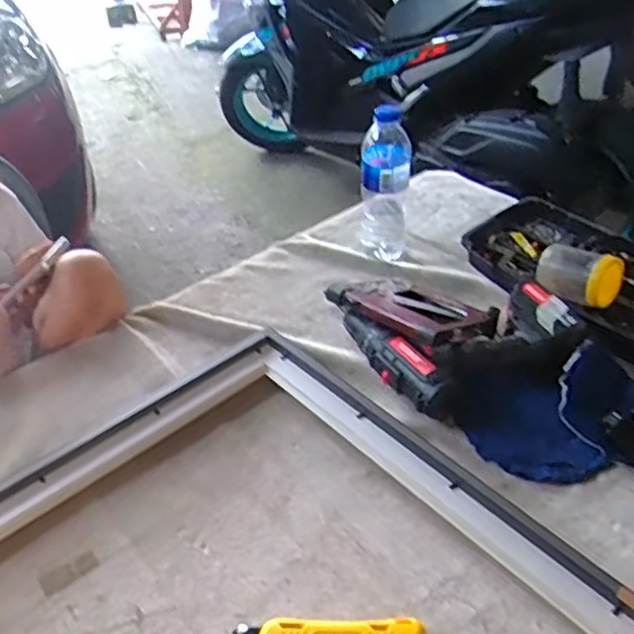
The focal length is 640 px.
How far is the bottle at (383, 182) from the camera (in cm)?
85.3
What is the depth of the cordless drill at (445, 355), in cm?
74.1
